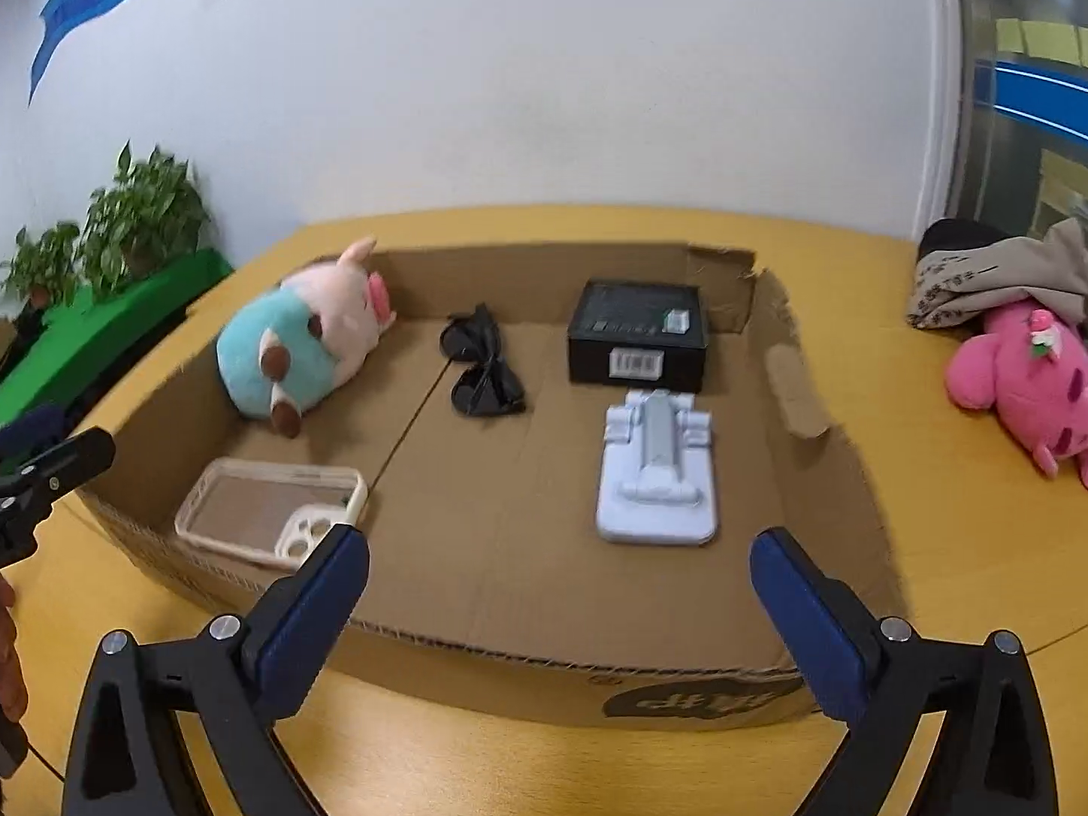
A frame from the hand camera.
Q1. Left or right: which way does the black box at <639, 340> travel to reach the plush pig at <304, 340> in this shot?
A1. Left.

Q2. Does the white stand at <656, 475> measure under 5 cm across? (Y/N)
A2. N.

Q3. Which is it in the photo: is the plush pig at <304, 340> up or down from the white stand at <656, 475>?
A3. Up.

Q4. The white stand at <656, 475> is where the plush pig at <304, 340> has to end up. Which way does it move, left or right?
A4. Right.

Q5. Which way in the image, up or down, should the robot move the black box at <639, 340> to put it at the white stand at <656, 475>?
A5. Down.

